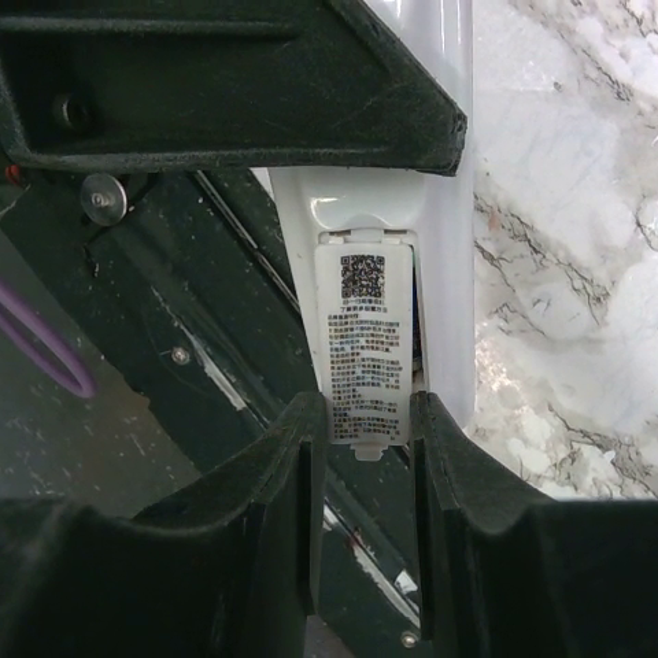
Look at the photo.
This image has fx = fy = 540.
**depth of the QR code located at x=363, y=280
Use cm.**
13.1 centimetres

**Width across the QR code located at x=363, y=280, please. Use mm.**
10 millimetres

